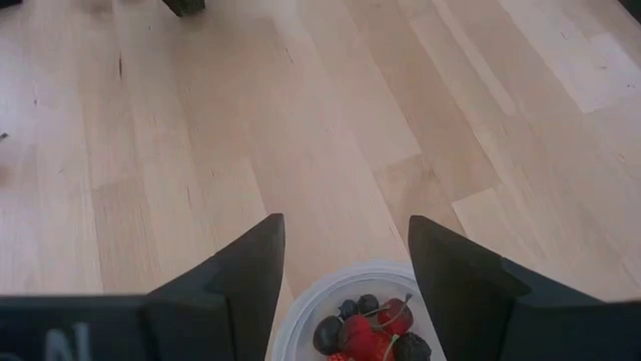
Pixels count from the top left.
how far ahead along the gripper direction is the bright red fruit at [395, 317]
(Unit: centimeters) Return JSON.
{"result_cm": 7}
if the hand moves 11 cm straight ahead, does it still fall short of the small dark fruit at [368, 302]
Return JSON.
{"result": false}
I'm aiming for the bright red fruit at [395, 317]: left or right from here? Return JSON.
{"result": "right"}
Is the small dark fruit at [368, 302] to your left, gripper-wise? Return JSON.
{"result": false}
